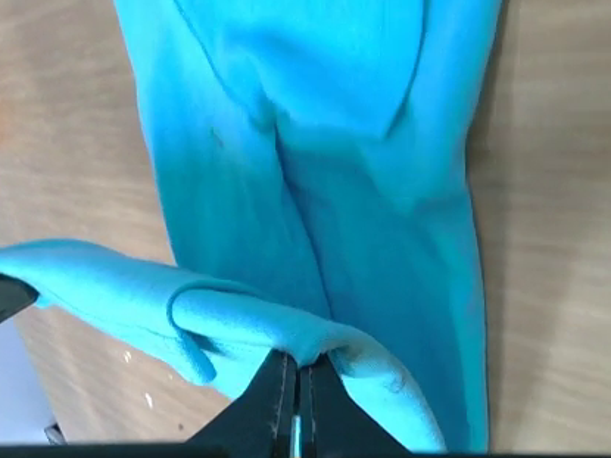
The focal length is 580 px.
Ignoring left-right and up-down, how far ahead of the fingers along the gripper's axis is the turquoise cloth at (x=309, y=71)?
It's 110 millimetres.
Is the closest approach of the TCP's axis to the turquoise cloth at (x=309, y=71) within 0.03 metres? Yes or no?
yes
